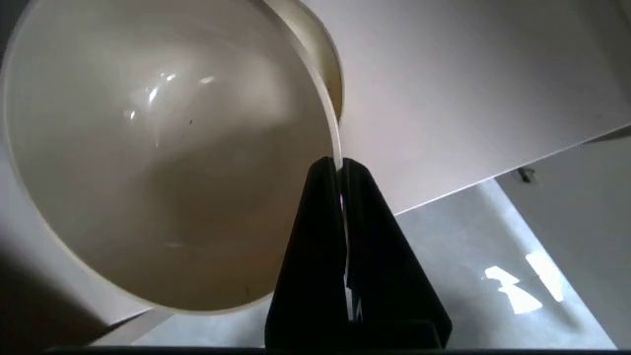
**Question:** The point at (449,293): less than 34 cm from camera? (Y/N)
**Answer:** N

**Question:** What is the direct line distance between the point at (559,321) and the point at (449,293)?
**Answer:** 20.3 cm

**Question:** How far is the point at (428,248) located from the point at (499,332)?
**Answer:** 21.3 cm

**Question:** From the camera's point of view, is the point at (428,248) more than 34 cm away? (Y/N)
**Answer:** Y

